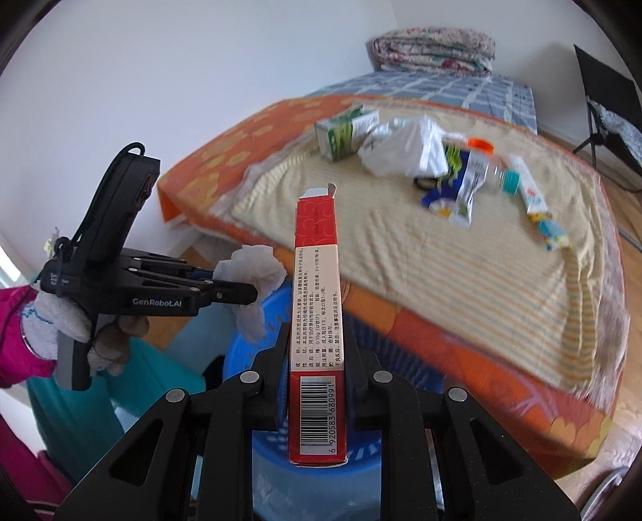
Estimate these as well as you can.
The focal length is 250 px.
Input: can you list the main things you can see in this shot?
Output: there's a bed with a folded quilt, a red and white box, a green and white carton, a crumpled white plastic bag, a blue and white packet, a tube, a blue basket, a black chair and someone holding another black gripper.
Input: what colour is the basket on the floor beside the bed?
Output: it's blue.
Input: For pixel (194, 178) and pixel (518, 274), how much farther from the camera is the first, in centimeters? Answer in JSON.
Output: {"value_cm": 37.7}
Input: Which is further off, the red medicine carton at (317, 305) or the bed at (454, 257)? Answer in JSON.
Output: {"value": "bed"}
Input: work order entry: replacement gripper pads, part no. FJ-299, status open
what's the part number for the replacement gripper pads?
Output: the part number is FJ-299.
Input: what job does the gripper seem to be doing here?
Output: it looks like items are being picked up off the bed and put in a basket, maybe to tidy up.
